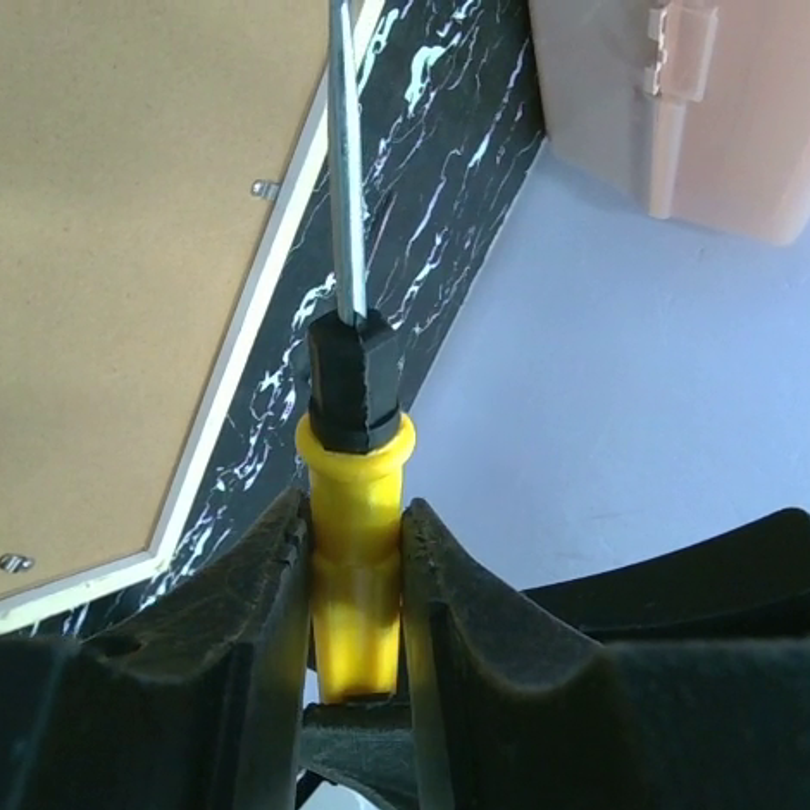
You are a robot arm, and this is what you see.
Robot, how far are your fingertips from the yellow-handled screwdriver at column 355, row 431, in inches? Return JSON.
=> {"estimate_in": 1.6}
